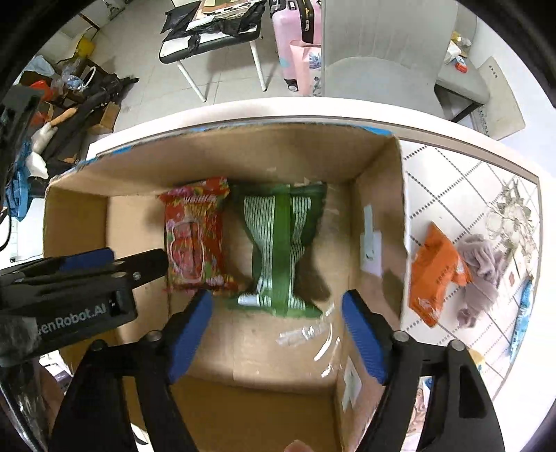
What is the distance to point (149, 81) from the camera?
1019 millimetres

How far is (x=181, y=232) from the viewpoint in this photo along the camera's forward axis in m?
0.194

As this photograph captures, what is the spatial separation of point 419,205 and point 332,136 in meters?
0.154

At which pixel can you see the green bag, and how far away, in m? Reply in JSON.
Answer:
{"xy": [283, 243], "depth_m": 0.155}

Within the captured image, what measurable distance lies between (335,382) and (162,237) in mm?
258

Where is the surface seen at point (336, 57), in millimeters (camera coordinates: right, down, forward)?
(181, -534, 455)

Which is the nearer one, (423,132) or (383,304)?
(383,304)

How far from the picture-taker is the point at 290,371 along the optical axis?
8.02 inches

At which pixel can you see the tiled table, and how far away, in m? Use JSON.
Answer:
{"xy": [451, 174], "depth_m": 0.185}

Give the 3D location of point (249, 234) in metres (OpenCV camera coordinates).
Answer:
(-0.022, -0.002, 0.178)

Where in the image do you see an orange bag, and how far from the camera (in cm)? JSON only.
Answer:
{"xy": [434, 271], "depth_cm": 15.0}

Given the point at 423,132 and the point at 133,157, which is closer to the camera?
the point at 133,157

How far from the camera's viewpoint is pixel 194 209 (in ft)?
0.612

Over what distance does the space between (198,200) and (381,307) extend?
17.4 cm

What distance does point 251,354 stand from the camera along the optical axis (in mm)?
210

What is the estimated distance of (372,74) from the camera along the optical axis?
453 mm

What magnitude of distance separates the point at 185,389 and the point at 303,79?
98.4 centimetres

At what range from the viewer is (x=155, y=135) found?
0.230 meters

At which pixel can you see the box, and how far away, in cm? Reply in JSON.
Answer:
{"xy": [379, 194], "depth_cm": 12.4}

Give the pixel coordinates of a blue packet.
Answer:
[521,312]

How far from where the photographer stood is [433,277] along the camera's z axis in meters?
0.150

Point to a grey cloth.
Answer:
[482,264]

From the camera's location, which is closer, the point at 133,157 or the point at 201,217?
the point at 133,157
